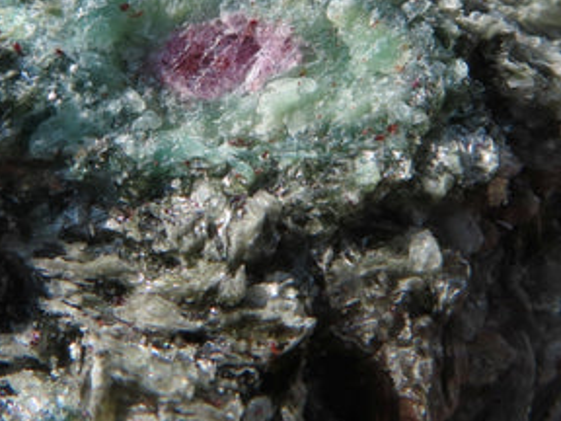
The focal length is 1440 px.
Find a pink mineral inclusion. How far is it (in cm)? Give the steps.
Location: (224, 55)
Opposite edges: (154, 69), (297, 43)
Apparent size = sqrt((297 - 154)^2 + (69 - 43)^2) = 145 px
Physical size ≈ 1.2 cm
Distance from the camera = focal length * physical size / apparent size = 1440 * 1.2 / 145 = 11.9 cm
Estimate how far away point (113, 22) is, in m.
0.119
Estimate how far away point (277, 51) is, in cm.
12.0
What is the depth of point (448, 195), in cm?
11.7
